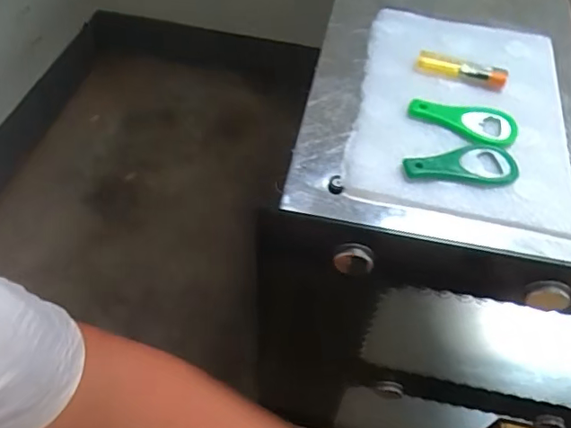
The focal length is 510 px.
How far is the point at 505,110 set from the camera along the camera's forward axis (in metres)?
0.473

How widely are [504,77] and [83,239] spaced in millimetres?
1835

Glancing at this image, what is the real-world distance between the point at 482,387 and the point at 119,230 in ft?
5.769

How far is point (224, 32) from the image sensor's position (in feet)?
7.578

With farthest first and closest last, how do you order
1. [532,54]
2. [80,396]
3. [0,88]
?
[0,88]
[532,54]
[80,396]

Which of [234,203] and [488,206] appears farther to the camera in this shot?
[234,203]

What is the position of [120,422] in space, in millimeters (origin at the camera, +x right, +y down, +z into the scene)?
(-125, 158, 389)

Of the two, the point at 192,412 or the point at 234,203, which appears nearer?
the point at 192,412

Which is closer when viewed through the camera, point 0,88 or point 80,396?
point 80,396

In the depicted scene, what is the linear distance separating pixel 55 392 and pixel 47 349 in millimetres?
28

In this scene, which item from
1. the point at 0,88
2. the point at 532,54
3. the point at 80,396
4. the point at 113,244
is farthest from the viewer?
the point at 113,244

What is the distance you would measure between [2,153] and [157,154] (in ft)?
1.977

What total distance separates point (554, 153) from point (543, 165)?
0.025 metres

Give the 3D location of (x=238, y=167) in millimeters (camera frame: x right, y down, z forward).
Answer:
(-196, -193, 2128)

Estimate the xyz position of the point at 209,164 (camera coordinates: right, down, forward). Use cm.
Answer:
(-31.7, -20.8, 213.1)

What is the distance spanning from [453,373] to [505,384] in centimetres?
5.1

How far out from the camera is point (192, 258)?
209.3 cm

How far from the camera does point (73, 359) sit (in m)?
0.349

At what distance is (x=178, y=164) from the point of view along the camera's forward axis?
212.7 cm

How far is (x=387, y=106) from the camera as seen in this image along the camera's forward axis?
0.467 meters

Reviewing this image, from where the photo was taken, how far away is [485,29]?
538 millimetres

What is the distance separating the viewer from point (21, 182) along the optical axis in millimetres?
2002

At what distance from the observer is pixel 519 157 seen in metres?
0.432
